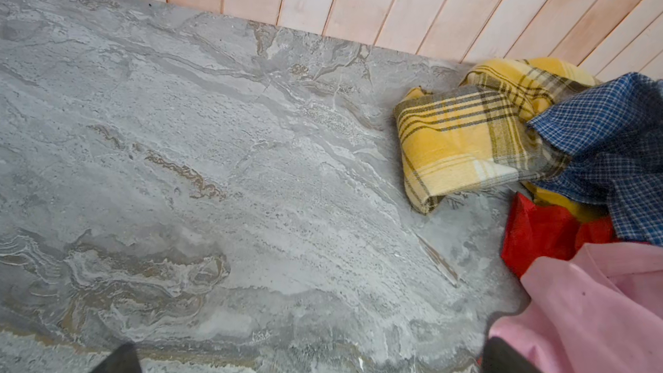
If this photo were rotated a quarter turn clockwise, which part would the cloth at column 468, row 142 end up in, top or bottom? bottom
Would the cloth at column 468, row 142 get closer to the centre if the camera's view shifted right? yes
